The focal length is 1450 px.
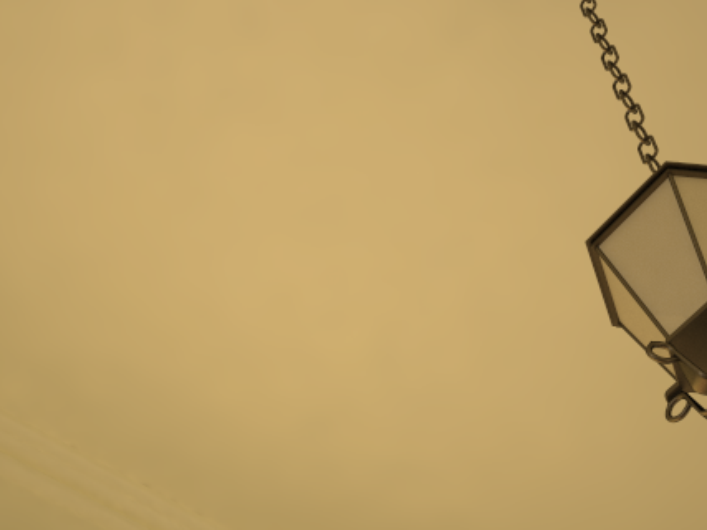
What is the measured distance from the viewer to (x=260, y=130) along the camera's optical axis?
5520mm

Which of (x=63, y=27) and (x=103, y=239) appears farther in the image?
(x=103, y=239)

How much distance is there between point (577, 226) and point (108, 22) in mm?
1913

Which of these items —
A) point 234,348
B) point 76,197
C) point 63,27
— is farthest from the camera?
point 234,348

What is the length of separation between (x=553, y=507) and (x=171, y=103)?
254 cm

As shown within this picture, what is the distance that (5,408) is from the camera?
610 centimetres

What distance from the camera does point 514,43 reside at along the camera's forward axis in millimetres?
5423

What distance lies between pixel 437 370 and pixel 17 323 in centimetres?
174

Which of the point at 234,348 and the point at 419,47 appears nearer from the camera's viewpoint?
the point at 419,47

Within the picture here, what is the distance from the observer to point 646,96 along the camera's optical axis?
5560 mm

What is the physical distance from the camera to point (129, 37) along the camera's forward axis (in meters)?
5.31

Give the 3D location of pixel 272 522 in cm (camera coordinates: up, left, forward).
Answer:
(-115, 36, 652)

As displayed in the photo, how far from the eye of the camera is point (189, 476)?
635cm

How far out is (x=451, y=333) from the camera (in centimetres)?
604

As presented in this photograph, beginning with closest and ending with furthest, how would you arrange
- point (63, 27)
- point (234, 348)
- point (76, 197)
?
point (63, 27)
point (76, 197)
point (234, 348)

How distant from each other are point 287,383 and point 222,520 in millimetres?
814

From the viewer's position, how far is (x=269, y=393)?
6.14 m

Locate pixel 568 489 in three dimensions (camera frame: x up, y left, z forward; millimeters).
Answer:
(-989, -964, 6519)

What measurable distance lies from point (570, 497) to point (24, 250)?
8.67 ft

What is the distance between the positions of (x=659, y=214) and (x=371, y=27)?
2088 millimetres

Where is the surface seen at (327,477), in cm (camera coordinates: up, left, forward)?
(-92, 11, 640)

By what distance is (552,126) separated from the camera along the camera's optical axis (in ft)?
18.4

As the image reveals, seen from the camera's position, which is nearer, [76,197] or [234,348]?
[76,197]
